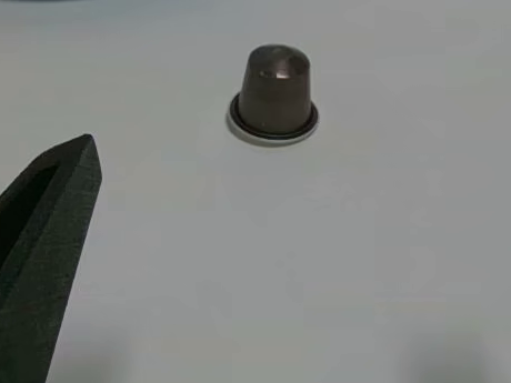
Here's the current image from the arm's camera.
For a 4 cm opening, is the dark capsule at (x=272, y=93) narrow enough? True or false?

true

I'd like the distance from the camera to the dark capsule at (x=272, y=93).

27.1 cm

